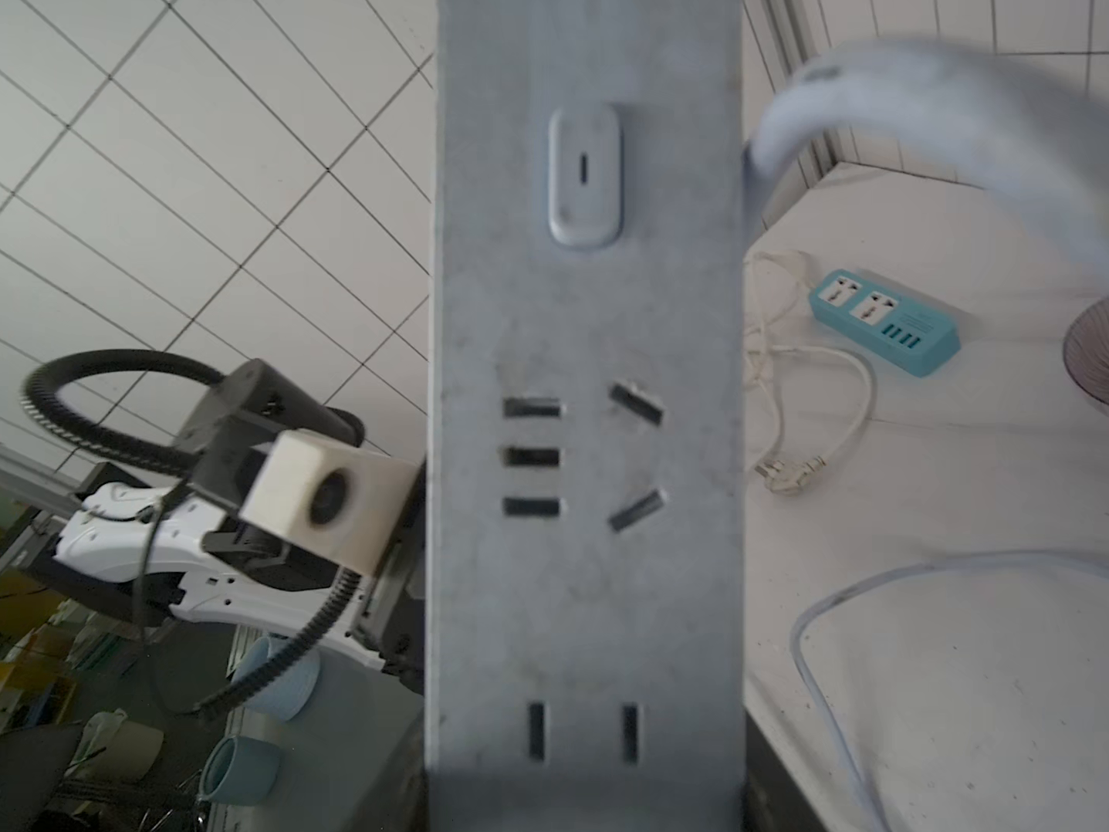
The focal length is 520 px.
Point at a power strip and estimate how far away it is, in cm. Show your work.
Position in the image: (890, 324)
Opposite edges: (821, 283), (950, 356)
Apparent size = √((950 - 821)² + (356 - 283)²) = 148 px
Physical size ≈ 15.3 cm
Depth = focal length · physical size / apparent size = 520 · 15.3 / 148 = 53.8 cm
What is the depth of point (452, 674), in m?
0.077
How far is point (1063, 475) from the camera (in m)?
0.394
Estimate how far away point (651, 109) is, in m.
0.078
